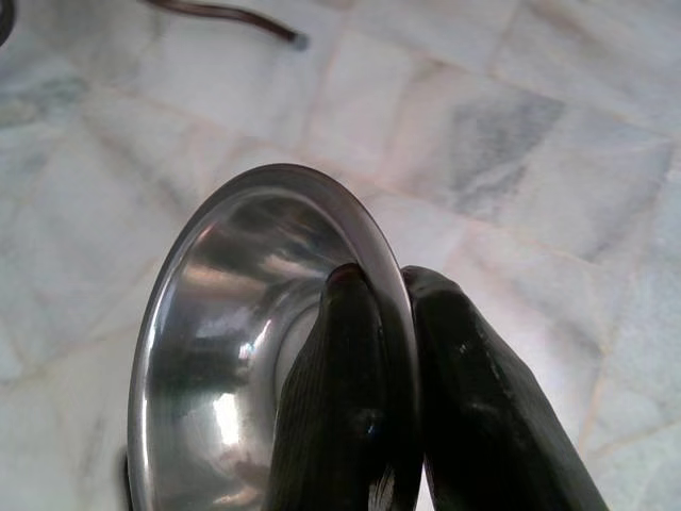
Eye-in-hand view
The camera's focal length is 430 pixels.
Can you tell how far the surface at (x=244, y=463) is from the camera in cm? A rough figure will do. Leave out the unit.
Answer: 16
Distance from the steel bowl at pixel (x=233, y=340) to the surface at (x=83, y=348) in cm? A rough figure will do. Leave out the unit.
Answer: 71
